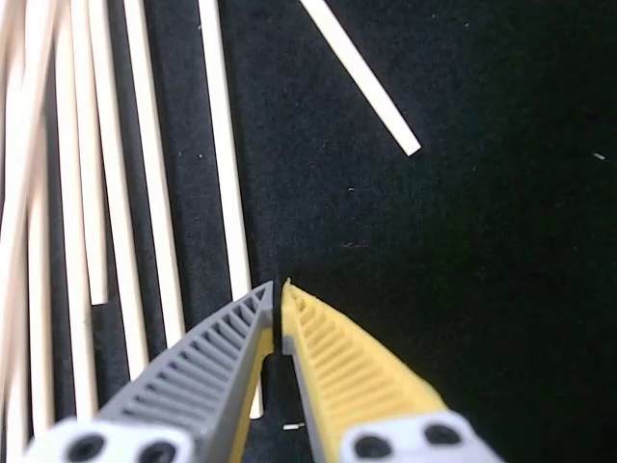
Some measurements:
Say which is nearer to the lens: pixel (343, 367) or pixel (418, 127). Reply in plain English. Answer: Pixel (343, 367) and pixel (418, 127) differ in depth, and the closer of them is pixel (343, 367).
Tell me the distance from the viewpoint to pixel (447, 56). No need to be exact. Reply in plain English. Answer: Looking through the camera, pixel (447, 56) is about 14 centimeters away.
How far away does pixel (211, 379) sit from the point where this was shot? No need to be exact. Reply in plain English. Answer: Pixel (211, 379) lies at roughly 9 centimeters from the camera.
What's the spatial distance between pixel (330, 250) and pixel (447, 56)? No need to be exact. Reply in plain English. Answer: Pixel (330, 250) and pixel (447, 56) are 7 centimeters apart.
Not the pixel distance, the real one: how far is pixel (418, 127) from pixel (343, 367)? No need to be exact. Reply in plain English. Answer: From pixel (418, 127) to pixel (343, 367) it is 8 centimeters.
Please give distance of pixel (28, 330) from pixel (211, 379). No need to be exact. Reply in plain English. Answer: The distance from pixel (28, 330) to pixel (211, 379) is 10 centimeters.
Give the depth of pixel (28, 330) relative to the camera. No need to be exact. Reply in plain English. Answer: Seen from the camera, pixel (28, 330) lies at a depth of 15 centimeters.
